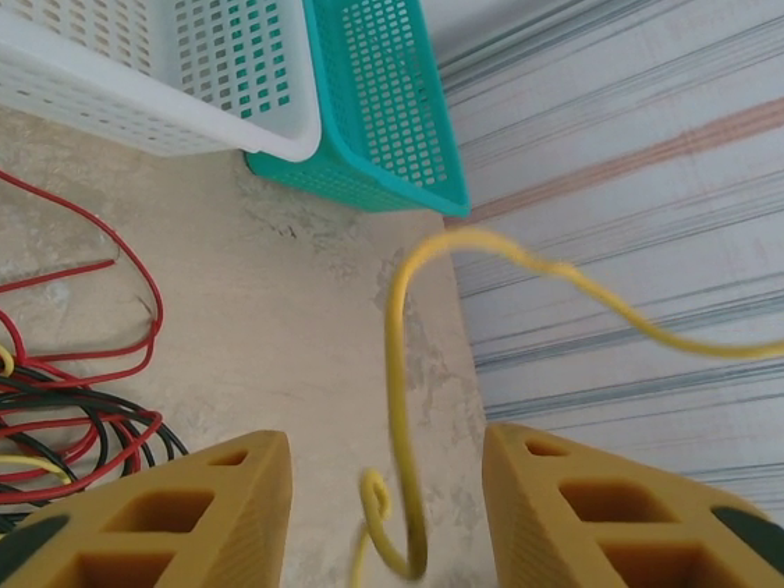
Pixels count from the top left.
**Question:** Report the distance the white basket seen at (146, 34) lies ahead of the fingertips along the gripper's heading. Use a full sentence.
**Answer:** The axial distance from the jaws to the white basket seen at (146, 34) is 33.7 centimetres.

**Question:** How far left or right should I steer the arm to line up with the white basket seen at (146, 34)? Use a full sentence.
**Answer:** Compared with the fingertips, the white basket seen at (146, 34) sits off to the side by 16.6 centimetres to the left.

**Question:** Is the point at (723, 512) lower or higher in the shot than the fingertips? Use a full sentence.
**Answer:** The point at (723, 512) is lower in the shot.

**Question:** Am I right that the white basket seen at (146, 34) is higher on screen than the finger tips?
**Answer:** Yes.

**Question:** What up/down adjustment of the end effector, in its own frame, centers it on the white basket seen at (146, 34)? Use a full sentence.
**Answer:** The up/down move of the end effector in its own frame that lines it up with the white basket seen at (146, 34) is 4.2 centimetres up.

